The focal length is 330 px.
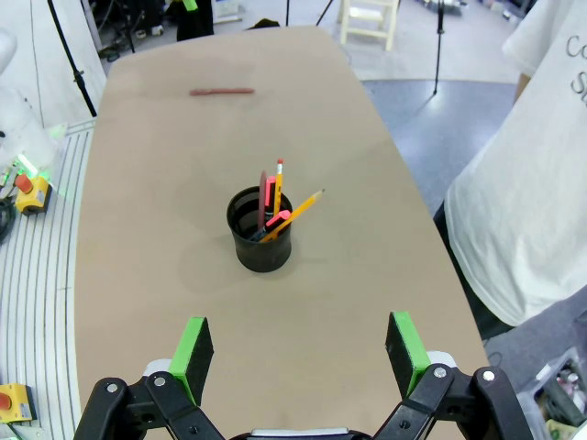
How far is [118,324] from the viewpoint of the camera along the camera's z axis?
1.409ft

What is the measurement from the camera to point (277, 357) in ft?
1.380

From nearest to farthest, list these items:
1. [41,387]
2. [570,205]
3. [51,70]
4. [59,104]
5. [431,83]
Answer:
[570,205], [41,387], [51,70], [59,104], [431,83]

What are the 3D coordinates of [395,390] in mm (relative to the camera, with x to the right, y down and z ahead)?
(138, 218, 398)

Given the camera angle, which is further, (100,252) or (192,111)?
(192,111)

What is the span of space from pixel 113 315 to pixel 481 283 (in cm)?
64.4

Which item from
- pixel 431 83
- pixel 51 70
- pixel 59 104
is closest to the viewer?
pixel 51 70

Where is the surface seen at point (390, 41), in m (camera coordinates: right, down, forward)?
(0.800, -1.537, 2.362)

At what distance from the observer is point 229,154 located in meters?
0.584

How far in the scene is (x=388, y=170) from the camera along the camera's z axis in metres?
0.577

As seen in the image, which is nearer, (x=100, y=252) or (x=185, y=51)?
(x=100, y=252)

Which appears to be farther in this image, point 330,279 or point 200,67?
point 200,67

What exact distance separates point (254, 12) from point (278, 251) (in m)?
3.039

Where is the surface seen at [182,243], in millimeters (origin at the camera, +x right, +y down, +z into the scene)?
(-171, 22, 497)

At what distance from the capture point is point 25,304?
0.556 meters

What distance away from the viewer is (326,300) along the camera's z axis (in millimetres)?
460

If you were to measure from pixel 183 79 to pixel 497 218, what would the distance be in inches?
28.27

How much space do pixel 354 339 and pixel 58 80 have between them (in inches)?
79.51

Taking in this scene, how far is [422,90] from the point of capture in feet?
7.161

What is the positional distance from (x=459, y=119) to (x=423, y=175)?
68.4cm

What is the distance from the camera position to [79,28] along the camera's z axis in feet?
4.283

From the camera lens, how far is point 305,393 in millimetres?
397

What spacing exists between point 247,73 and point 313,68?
0.508ft
